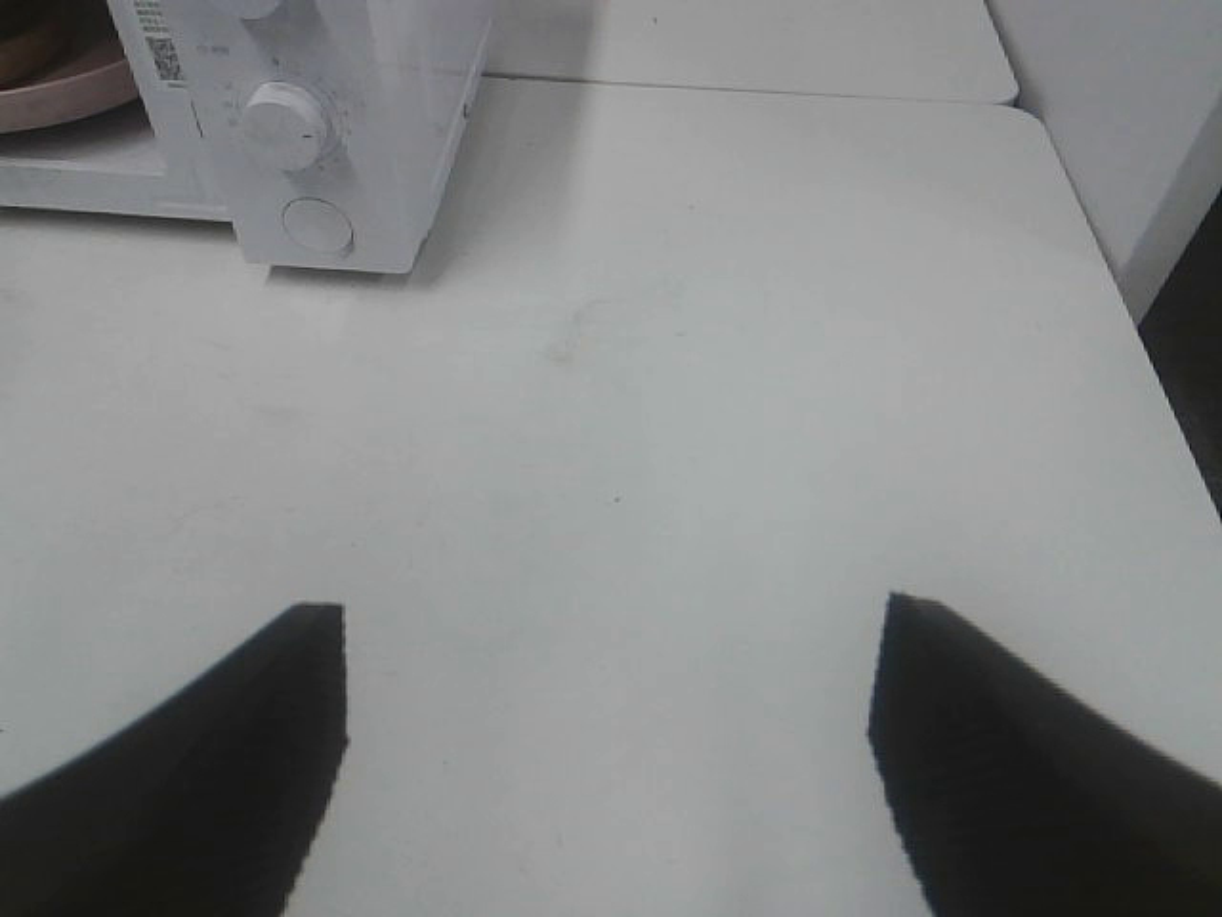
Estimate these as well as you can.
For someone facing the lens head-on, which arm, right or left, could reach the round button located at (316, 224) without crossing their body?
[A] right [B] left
[A] right
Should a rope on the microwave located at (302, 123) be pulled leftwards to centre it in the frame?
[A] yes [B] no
[B] no
